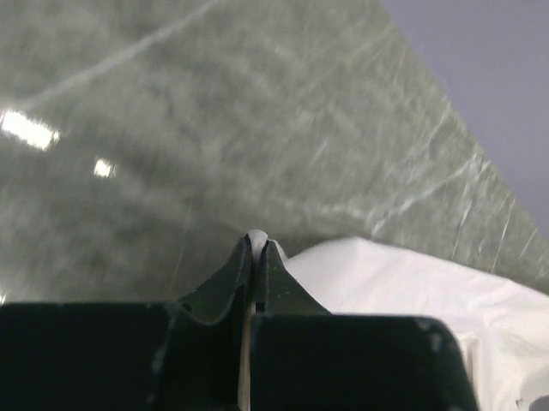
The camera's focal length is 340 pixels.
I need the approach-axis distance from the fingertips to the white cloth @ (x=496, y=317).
79 mm
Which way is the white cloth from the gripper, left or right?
right
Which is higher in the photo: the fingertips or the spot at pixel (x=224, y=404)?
the fingertips
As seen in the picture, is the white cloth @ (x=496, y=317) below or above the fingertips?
below
